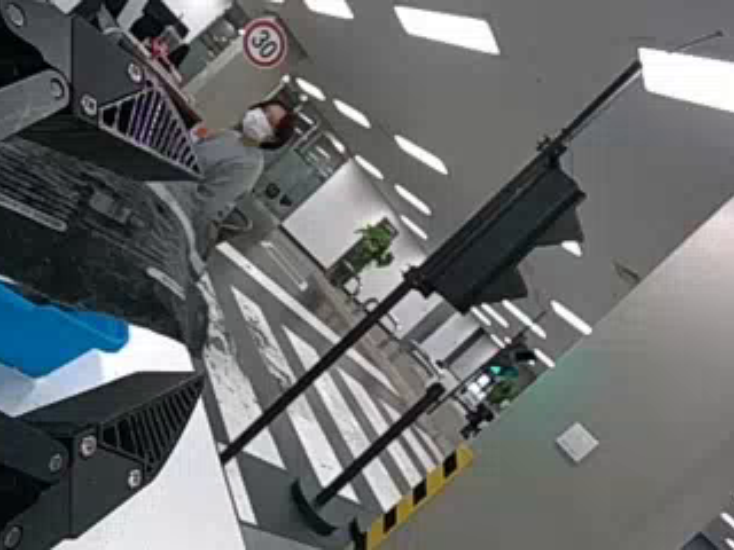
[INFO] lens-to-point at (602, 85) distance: 3.0m
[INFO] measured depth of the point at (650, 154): 2.9m
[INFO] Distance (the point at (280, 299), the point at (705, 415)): 4.8m
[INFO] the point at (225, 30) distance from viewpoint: 6.7m
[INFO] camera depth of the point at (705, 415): 1.9m
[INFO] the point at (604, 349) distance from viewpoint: 2.2m
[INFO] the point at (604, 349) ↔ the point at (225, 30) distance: 6.5m
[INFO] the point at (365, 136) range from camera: 7.4m
